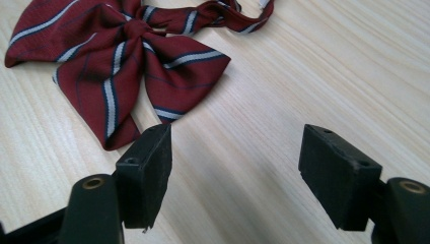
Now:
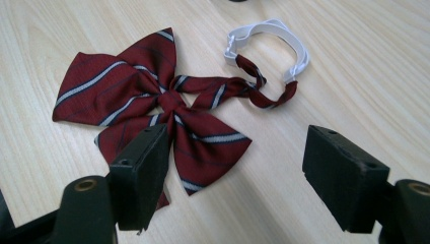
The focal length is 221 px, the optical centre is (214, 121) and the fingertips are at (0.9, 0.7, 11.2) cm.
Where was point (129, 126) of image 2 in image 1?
[91, 59]
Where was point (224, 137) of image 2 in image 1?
[199, 55]
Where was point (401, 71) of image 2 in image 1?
out of view
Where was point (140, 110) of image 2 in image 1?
[103, 41]
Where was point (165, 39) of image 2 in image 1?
out of view
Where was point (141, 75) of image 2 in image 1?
[104, 7]
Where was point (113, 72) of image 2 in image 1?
[73, 8]
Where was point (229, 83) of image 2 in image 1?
[202, 10]
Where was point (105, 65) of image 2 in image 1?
[65, 3]
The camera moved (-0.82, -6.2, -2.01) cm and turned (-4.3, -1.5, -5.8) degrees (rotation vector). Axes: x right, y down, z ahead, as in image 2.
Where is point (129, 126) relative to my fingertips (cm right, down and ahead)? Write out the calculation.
Match in image 1: (91, 59)
Lens distortion: small
Without the rotation = (91, 59) rotated by (4.3, 1.5, 5.8) degrees = (103, 30)
Disparity in y = 30 - 126 = -96 px
Pixels from centre = 30 - 121 = -91 px
Depth = (focal length * move down - pixels from centre * move ahead) / disparity = (221 * (-6.2) - (-91) * (-2.01)) / (-96) = (-1370.2 - 182.91) / (-96) = -1553.11 / (-96) = 16.2 cm
Right of the camera = (x - centre x) * depth / focal length = (129 - 214) * 16.2 / 221 = -6.2 cm
Down from the camera = (y - centre y) * depth / focal length = (126 - 121) * 16.2 / 221 = 0.4 cm
From the fingertips = (right, down, depth) - fingertips = (-6.2, 0.4, 16.2) - (0.9, 0.7, 11.2) = (-7.1, -0.3, 5.0) cm
Between the fingers? no
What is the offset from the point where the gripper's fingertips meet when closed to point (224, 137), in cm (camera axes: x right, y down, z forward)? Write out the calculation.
Match in image 1: (199, 55)
Lens distortion: small
Without the rotation = (199, 55) rotated by (4.3, 1.5, 5.8) degrees = (212, 36)
Disparity in y = 36 - 137 = -101 px
Pixels from centre = 36 - 121 = -85 px
Depth = (focal length * move down - pixels from centre * move ahead) / disparity = (221 * (-6.2) - (-85) * (-2.01)) / (-101) = (-1370.2 - 170.85) / (-101) = -1541.05 / (-101) = 15.3 cm
Right of the camera = (x - centre x) * depth / focal length = (224 - 214) * 15.3 / 221 = 0.7 cm
Down from the camera = (y - centre y) * depth / focal length = (137 - 121) * 15.3 / 221 = 1.1 cm
From the fingertips = (right, down, depth) - fingertips = (0.7, 1.1, 15.3) - (0.9, 0.7, 11.2) = (-0.2, 0.4, 4.1) cm
Between the fingers? no
